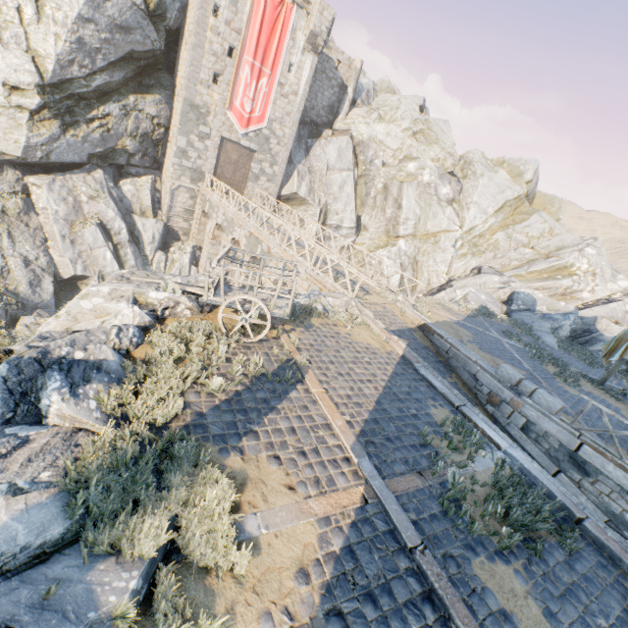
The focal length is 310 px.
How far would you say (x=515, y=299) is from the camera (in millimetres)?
23656

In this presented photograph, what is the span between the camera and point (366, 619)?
3.45 m

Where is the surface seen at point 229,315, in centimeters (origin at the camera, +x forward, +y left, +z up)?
(715, 193, -3)

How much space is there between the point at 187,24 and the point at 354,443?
27.3m

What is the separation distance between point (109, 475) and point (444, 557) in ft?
14.8

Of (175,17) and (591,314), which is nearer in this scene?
(175,17)

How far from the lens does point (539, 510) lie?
594 centimetres

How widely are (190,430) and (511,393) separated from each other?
1024cm

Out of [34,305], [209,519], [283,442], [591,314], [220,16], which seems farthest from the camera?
[591,314]

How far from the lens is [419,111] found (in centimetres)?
3634

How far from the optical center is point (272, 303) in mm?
7168

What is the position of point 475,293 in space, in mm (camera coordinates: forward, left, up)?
(21984, -11301, 1408)

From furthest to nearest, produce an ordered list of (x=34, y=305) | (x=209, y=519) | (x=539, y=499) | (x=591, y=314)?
(x=591, y=314)
(x=34, y=305)
(x=539, y=499)
(x=209, y=519)

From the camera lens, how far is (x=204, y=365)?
6137mm

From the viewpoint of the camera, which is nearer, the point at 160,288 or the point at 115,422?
the point at 115,422

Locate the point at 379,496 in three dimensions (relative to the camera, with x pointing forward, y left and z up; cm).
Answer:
(487, -101, -282)

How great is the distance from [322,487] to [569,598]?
3.89 m

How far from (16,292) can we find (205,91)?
1727cm

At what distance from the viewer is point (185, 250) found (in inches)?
970

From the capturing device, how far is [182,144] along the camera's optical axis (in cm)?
2231

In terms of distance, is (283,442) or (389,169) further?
(389,169)

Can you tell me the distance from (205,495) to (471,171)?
117 ft

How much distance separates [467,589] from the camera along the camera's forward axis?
414 centimetres
